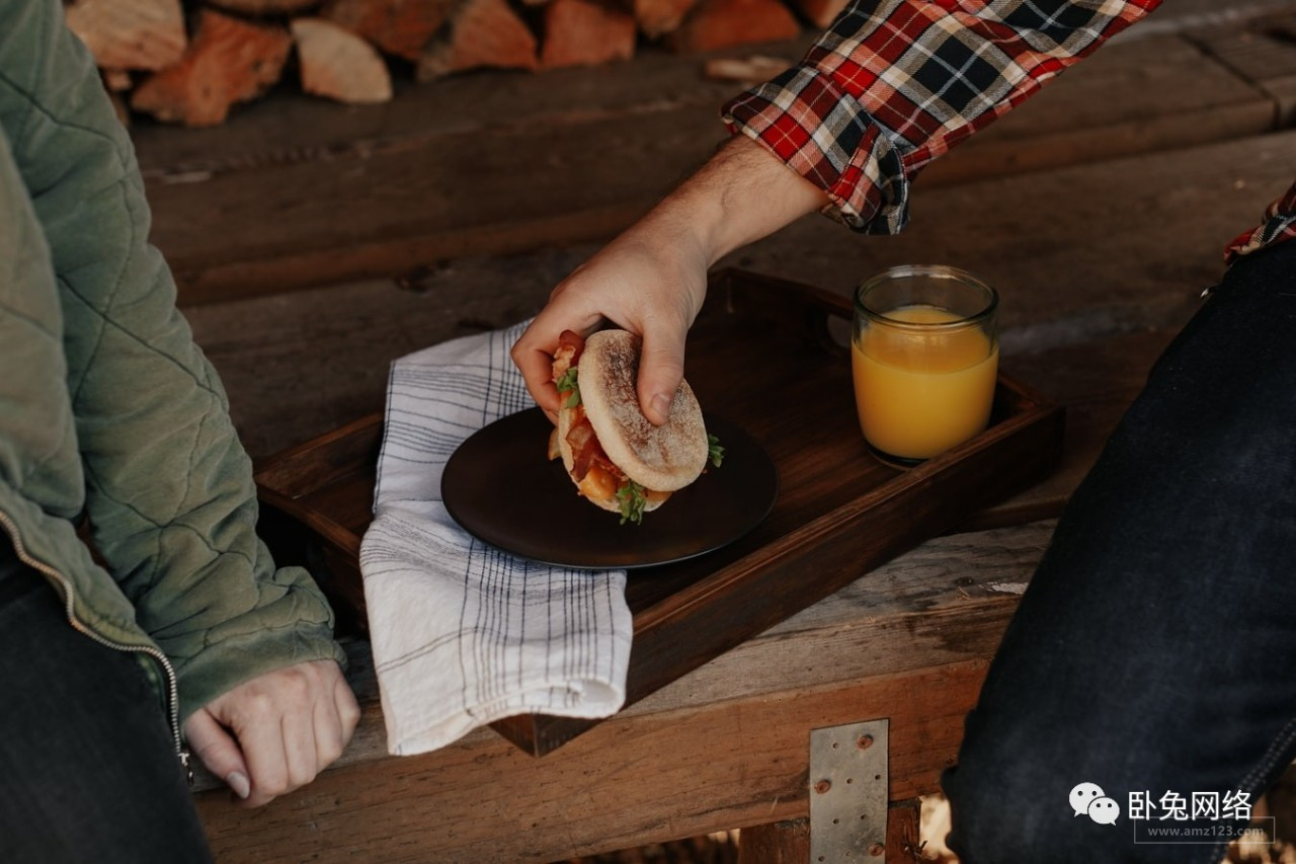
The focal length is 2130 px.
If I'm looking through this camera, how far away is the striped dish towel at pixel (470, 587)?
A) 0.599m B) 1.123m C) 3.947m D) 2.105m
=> B) 1.123m
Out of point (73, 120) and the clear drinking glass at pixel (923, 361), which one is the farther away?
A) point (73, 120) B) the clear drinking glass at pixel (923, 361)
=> B) the clear drinking glass at pixel (923, 361)
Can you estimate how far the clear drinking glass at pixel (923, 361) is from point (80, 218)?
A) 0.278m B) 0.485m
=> B) 0.485m
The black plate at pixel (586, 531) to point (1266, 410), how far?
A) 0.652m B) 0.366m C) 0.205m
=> B) 0.366m
